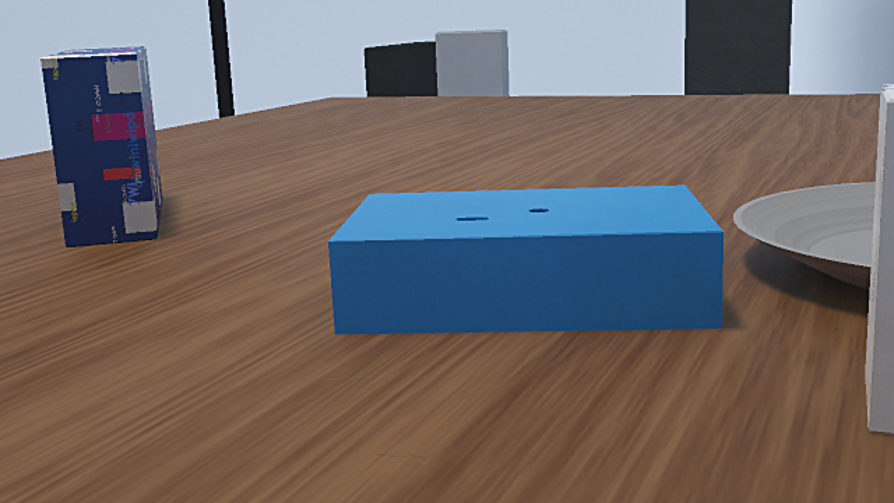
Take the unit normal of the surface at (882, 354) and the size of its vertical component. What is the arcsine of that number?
~0 degrees
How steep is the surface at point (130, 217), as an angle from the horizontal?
~90 degrees
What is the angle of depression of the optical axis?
~13 degrees
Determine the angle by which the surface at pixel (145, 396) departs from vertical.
~90 degrees
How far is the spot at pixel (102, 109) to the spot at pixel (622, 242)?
~29.4 cm
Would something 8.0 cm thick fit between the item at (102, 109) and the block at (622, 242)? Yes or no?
yes
